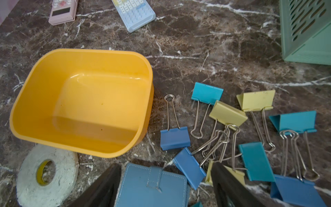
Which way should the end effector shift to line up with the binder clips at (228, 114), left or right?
right
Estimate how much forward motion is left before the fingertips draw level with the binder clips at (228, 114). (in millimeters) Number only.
105
